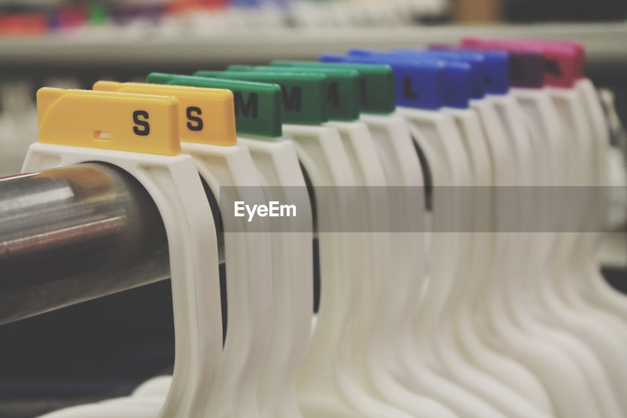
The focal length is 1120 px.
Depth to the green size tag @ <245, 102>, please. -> 10.6 inches, roughly.
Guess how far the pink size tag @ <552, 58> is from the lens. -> Estimated at 13.9 inches.
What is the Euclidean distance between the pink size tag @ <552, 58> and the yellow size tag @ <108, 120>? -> It comes to 6.2 inches.
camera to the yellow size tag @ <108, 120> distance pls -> Looks like 10.1 inches.
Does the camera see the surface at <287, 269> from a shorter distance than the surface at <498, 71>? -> Yes
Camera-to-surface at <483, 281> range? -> Somewhere near 13.3 inches.
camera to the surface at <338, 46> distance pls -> 18.6 inches from the camera.
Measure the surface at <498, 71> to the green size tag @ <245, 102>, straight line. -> They're about 3.8 inches apart.
